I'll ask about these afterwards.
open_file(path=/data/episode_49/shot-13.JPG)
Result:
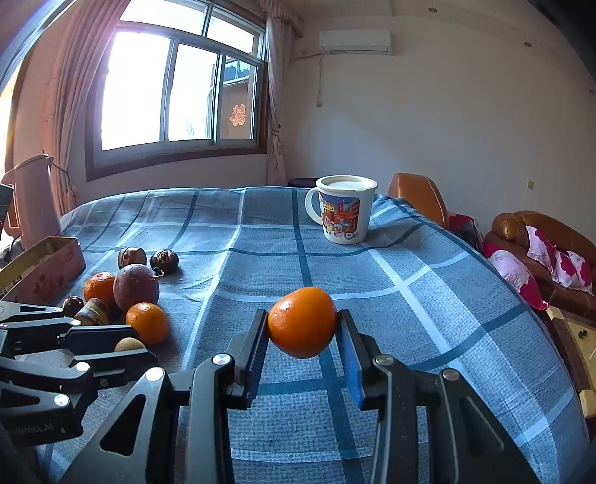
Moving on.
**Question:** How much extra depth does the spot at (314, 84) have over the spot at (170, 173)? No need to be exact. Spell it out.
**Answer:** six hundred ninety-seven millimetres

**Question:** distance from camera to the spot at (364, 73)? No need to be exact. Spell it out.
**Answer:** one thousand seven hundred sixty-five millimetres

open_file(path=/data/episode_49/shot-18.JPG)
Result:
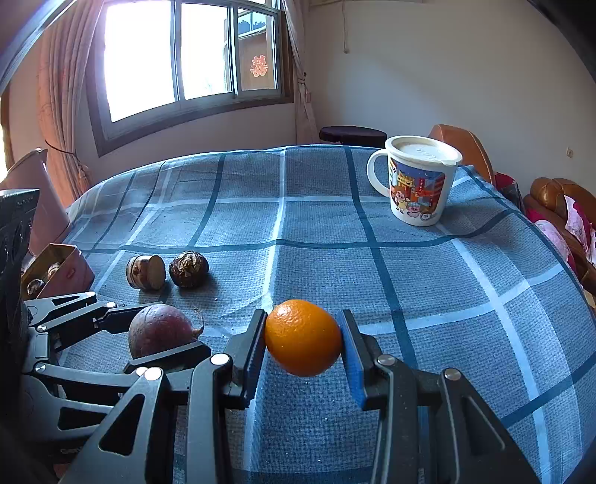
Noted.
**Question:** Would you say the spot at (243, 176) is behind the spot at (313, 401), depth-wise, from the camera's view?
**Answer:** yes

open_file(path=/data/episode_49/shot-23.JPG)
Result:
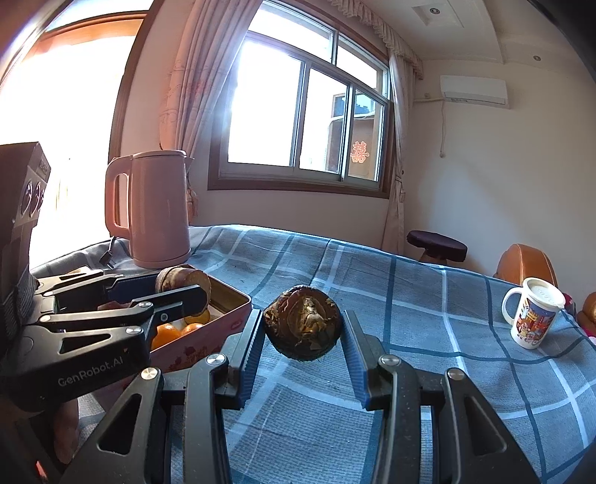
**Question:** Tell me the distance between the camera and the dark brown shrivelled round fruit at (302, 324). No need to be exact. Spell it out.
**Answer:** one hundred four millimetres

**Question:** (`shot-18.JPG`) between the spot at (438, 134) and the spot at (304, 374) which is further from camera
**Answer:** the spot at (438, 134)

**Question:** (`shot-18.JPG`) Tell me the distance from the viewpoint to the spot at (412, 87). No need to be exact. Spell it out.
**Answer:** one thousand five hundred two millimetres

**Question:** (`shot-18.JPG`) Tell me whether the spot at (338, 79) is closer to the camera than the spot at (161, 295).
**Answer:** no

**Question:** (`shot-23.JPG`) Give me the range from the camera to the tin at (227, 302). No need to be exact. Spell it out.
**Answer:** two hundred seventy-seven millimetres

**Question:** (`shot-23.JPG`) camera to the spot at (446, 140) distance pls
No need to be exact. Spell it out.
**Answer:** one thousand eight hundred fifty-five millimetres

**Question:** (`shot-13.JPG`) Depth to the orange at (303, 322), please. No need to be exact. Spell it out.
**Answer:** one hundred two millimetres

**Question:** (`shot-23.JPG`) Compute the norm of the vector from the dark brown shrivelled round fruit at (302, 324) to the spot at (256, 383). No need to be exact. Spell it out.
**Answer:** one hundred twenty-four millimetres

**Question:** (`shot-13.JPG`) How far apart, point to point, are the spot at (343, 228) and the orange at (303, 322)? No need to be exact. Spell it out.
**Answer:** two hundred sixty-seven millimetres

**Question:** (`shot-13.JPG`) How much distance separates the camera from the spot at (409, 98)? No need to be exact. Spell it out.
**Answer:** one thousand seven hundred three millimetres

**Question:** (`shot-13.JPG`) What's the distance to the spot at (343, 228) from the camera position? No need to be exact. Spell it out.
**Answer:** three hundred fifty millimetres

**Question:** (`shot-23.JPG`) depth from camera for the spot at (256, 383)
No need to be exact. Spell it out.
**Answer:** one hundred eighty-five millimetres

